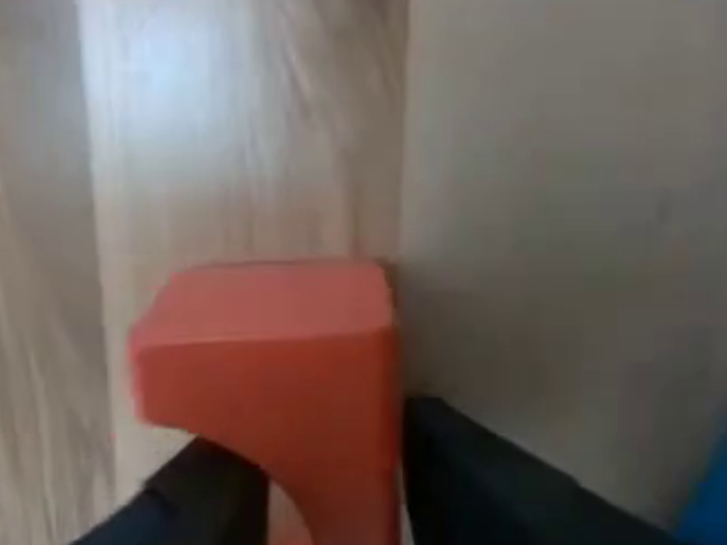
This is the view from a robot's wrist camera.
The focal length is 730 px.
Input: Need depth of the point at 48,405 from the camera. In centimetres, please. No need to be exact. Tell me briefly.
Output: 10 cm, roughly.
Input: What depth does the camera see the small red block near 271,354 at? In centimetres, please. No need to be exact. Tell me briefly.
Output: The small red block near 271,354 sits about 7 cm away.
Input: Guess how far the point at 247,173 is from the lens. In centimetres, please. No need to be exact. Tell me briefly.
Output: Looks like 9 cm.
